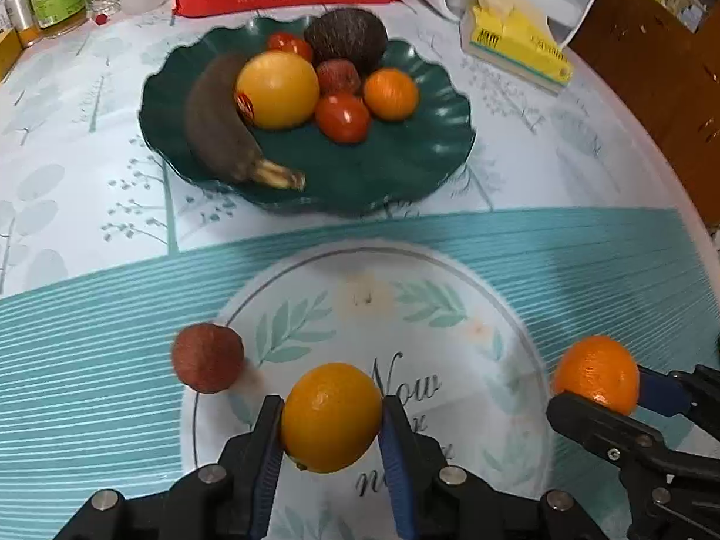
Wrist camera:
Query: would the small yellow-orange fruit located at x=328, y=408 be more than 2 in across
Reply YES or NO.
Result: NO
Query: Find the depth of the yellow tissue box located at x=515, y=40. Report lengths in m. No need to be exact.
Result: About 0.27 m.
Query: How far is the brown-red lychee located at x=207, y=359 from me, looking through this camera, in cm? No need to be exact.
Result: Maybe 14 cm.
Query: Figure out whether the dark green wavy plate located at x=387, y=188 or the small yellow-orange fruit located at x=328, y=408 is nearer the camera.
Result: The small yellow-orange fruit is nearer.
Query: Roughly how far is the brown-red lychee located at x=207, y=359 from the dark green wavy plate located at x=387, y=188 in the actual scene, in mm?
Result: Estimated: 133 mm.
